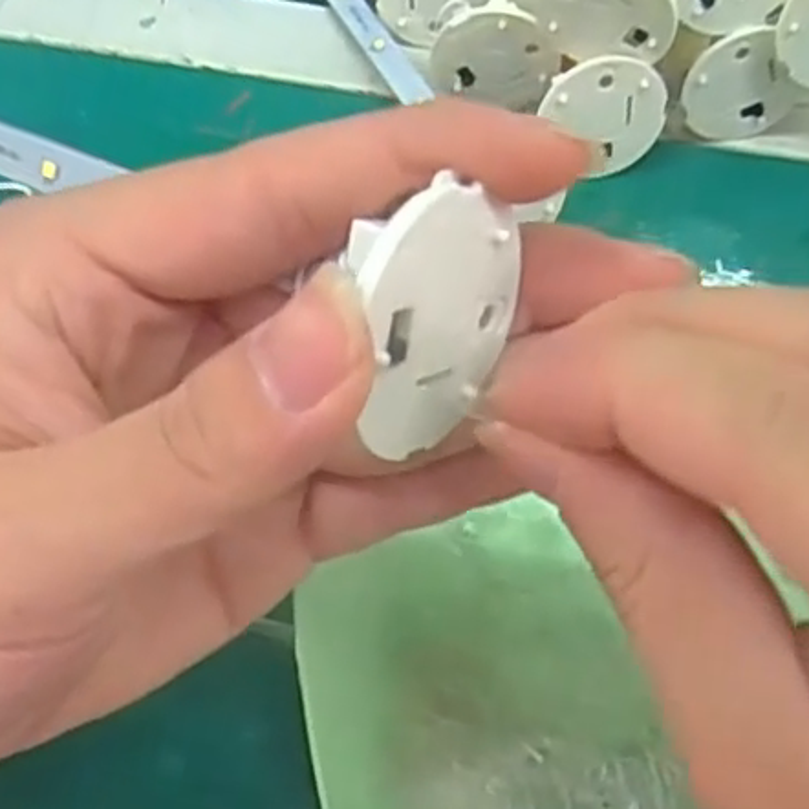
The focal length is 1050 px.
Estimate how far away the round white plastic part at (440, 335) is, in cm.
14.3
